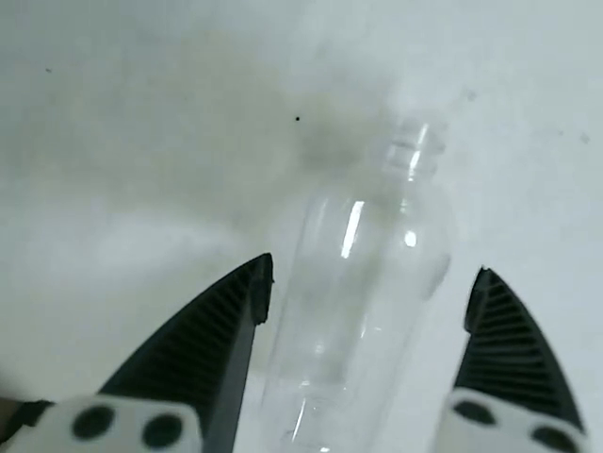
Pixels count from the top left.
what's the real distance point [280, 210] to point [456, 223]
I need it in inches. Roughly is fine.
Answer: Approximately 3 in
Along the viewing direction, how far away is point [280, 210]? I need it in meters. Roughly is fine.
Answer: Approximately 0.16 m
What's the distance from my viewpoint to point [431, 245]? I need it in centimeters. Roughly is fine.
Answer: Approximately 16 cm
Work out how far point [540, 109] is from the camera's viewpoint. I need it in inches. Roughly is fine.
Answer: Approximately 6 in
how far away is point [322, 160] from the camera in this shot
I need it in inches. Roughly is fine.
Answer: Approximately 6 in
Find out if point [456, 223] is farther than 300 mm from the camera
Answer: No
